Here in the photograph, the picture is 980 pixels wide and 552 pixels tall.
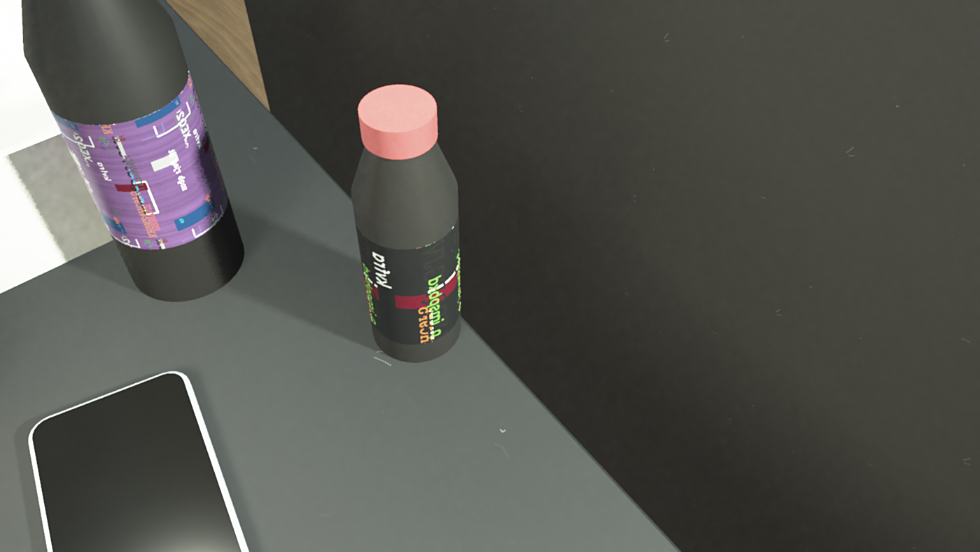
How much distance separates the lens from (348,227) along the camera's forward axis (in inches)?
18.01

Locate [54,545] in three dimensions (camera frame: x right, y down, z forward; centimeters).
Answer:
(-17.6, 10.9, 32.4)

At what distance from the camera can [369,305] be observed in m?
0.38

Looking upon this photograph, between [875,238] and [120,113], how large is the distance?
449 mm

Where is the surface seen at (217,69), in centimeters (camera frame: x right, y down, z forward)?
(-18.9, -14.4, 55.8)

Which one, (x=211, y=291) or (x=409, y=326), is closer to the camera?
(x=409, y=326)

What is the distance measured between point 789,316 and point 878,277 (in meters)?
0.10

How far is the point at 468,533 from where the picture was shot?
33.9 centimetres

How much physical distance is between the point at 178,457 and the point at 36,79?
0.17 metres

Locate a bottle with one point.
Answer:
(407,225)

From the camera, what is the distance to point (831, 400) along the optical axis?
62.5cm

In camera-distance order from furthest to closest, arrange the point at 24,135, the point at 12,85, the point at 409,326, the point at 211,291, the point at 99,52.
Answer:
the point at 12,85
the point at 24,135
the point at 211,291
the point at 409,326
the point at 99,52

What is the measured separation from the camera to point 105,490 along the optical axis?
34.0cm

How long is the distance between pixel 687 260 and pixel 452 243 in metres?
0.39

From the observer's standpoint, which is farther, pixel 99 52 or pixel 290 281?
pixel 290 281

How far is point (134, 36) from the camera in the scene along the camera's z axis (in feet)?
1.05

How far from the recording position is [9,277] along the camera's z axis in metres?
0.42

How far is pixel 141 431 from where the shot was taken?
35.9 centimetres
